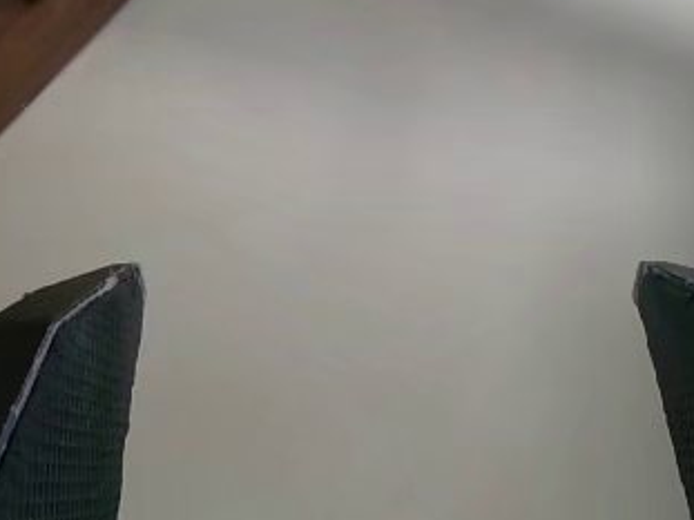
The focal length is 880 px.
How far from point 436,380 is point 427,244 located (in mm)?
45

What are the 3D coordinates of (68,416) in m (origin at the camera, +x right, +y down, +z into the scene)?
(-0.025, 0.014, 0.077)

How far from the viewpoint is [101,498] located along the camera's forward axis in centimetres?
8.7

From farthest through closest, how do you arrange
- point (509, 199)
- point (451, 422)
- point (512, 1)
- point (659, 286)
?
point (512, 1)
point (509, 199)
point (451, 422)
point (659, 286)

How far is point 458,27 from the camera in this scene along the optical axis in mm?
320

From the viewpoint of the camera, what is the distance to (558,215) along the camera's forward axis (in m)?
0.256

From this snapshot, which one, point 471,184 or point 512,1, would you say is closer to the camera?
point 471,184

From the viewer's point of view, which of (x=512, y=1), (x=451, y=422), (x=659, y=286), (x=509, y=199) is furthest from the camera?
(x=512, y=1)

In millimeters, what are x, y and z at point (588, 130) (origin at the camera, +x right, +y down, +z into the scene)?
(78, -42, 289)

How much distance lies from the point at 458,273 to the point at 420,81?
0.284ft

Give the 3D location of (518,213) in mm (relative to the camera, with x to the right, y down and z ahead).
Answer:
(49, -14, 253)

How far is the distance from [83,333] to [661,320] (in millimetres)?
62

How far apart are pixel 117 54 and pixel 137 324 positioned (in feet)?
0.635

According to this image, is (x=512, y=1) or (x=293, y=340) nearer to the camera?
(x=293, y=340)

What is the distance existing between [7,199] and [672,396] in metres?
0.180

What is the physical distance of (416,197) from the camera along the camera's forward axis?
0.251 meters

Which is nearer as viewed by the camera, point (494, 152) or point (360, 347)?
point (360, 347)

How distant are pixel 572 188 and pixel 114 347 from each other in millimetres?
196

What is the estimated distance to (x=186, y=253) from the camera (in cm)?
22.2

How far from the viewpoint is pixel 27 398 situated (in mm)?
70

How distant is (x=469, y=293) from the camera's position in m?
0.227

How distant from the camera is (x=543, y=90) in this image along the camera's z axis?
301 mm

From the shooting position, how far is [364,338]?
0.211 meters
